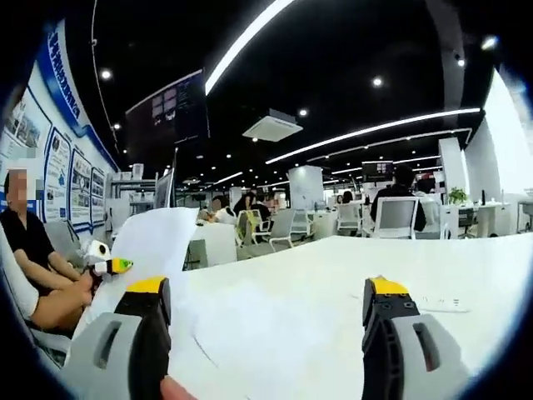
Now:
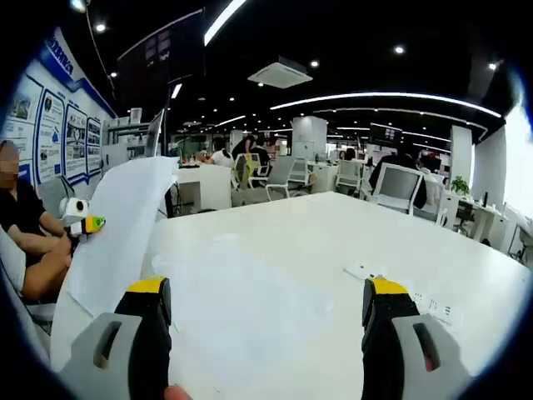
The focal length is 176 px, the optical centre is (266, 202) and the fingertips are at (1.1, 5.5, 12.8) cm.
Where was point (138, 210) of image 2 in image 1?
[167, 256]
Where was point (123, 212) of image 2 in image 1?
[151, 258]
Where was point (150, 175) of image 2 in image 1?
[174, 223]
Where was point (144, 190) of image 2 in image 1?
[170, 237]
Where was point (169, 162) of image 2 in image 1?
[191, 213]
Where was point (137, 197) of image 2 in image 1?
[164, 243]
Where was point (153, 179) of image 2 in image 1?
[178, 227]
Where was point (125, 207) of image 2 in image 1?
[152, 252]
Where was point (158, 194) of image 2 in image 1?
[185, 241]
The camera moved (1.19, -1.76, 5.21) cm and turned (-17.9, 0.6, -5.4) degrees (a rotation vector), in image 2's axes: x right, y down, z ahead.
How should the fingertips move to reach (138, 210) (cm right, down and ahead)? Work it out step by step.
Same point in image 1: (167, 256)
Lens distortion: too large to triangulate
Depth ≈ 21.6 cm
Right of the camera ≈ -19.6 cm
Down from the camera ≈ 1.2 cm
From the fingertips = (right, down, depth) − fingertips = (-19.6, 1.2, 21.6) − (1.1, 5.5, 12.8) = (-20.7, -4.3, 8.8) cm
If I closed now, would that point be between the fingertips? no
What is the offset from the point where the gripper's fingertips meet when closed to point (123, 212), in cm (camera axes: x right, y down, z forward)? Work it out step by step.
Same point in image 1: (151, 258)
Lens distortion: too large to triangulate
Depth ≈ 21.4 cm
Right of the camera ≈ -23.2 cm
Down from the camera ≈ 1.7 cm
From the fingertips = (right, down, depth) − fingertips = (-23.2, 1.7, 21.4) − (1.1, 5.5, 12.8) = (-24.3, -3.8, 8.6) cm
If I closed now, would that point be between the fingertips? no
